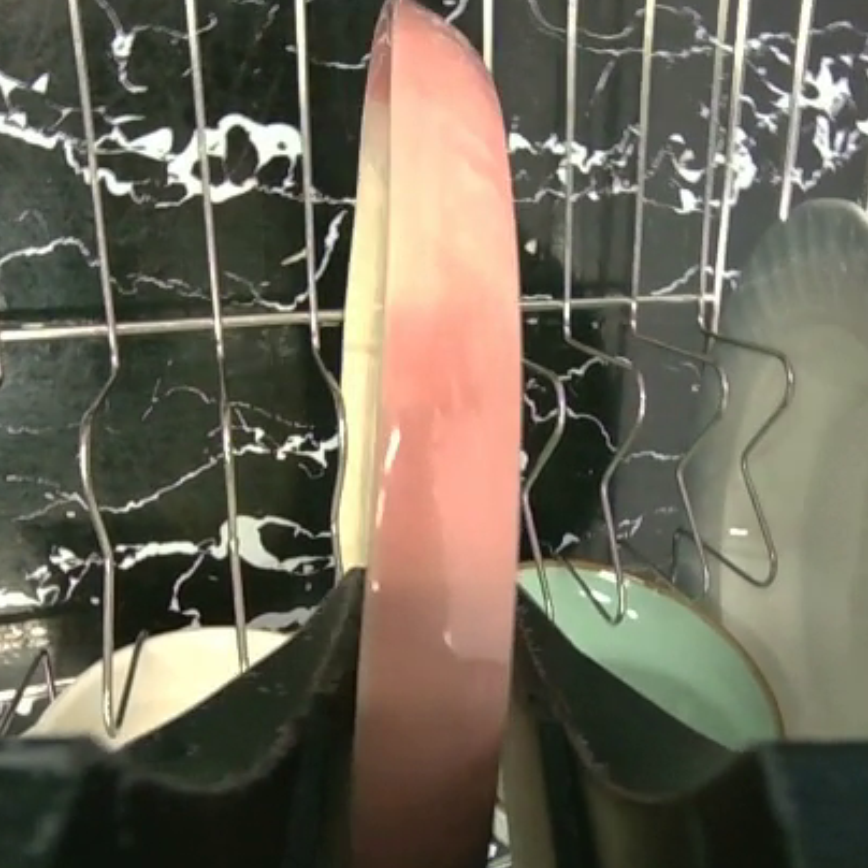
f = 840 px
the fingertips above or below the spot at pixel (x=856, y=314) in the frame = below
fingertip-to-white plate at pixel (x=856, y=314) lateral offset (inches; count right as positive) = +3.7
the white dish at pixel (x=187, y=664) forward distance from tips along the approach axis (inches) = 2.3
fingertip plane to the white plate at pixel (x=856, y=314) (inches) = 2.6
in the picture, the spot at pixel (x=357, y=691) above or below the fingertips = below
